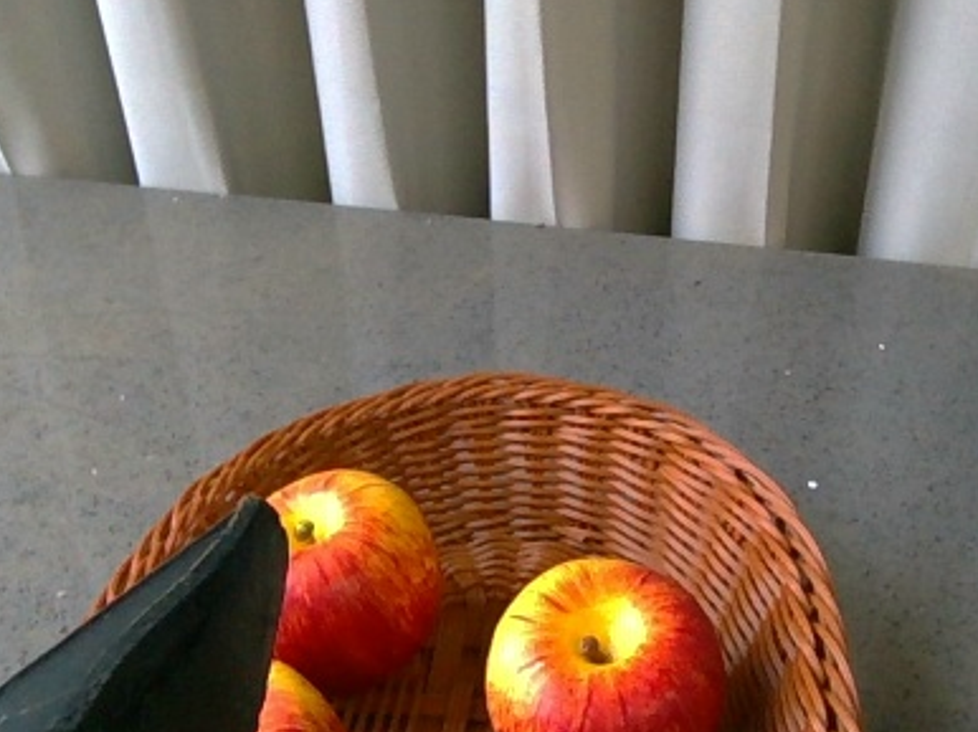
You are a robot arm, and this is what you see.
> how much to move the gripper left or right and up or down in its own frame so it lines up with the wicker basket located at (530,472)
Left: 3.5 cm / down: 19.4 cm
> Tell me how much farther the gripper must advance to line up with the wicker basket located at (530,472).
25.5 cm
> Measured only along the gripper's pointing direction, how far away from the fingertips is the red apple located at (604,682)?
11.6 cm
